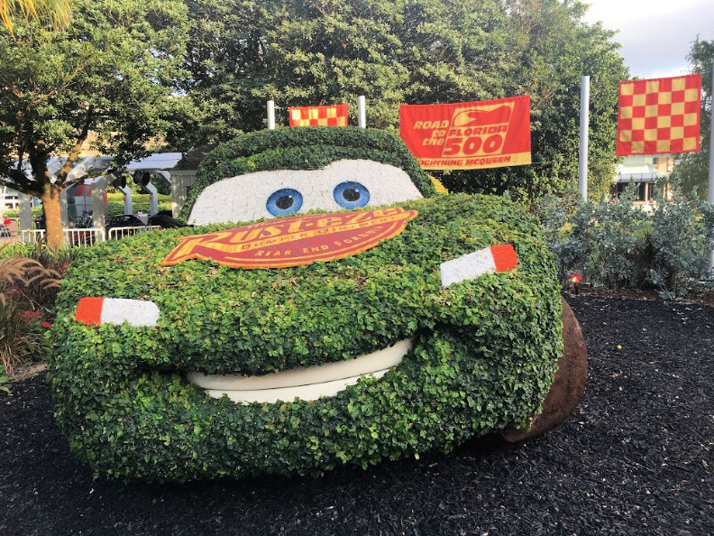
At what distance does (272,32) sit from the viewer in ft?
47.5

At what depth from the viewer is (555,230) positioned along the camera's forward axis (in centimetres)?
618

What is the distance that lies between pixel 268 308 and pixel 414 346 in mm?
570

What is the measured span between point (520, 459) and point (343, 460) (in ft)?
3.21

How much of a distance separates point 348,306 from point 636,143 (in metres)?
6.50

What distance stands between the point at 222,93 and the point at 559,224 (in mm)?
11862

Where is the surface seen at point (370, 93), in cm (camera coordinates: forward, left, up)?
(1415, -36, 448)

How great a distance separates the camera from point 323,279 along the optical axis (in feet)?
7.12

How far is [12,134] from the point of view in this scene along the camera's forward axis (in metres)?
11.1

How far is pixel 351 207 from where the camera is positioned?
11.1 feet

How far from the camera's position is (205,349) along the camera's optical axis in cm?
195

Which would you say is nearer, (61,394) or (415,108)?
(61,394)

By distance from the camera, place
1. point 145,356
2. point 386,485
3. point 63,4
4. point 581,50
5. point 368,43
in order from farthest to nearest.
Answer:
1. point 581,50
2. point 368,43
3. point 63,4
4. point 386,485
5. point 145,356

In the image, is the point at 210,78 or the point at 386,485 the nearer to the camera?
the point at 386,485

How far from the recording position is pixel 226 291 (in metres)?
2.15

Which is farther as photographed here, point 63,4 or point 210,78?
point 210,78

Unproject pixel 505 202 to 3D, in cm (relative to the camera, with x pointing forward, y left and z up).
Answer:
(271, -73, 32)

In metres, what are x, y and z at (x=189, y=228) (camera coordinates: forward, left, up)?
(2.96, 0.90, 0.21)

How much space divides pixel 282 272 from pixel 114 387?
76 cm

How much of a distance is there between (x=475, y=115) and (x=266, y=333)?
309 inches

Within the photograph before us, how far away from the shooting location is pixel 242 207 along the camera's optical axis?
134 inches

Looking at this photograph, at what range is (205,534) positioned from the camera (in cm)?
216

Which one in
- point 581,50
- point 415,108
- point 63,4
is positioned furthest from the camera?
point 581,50
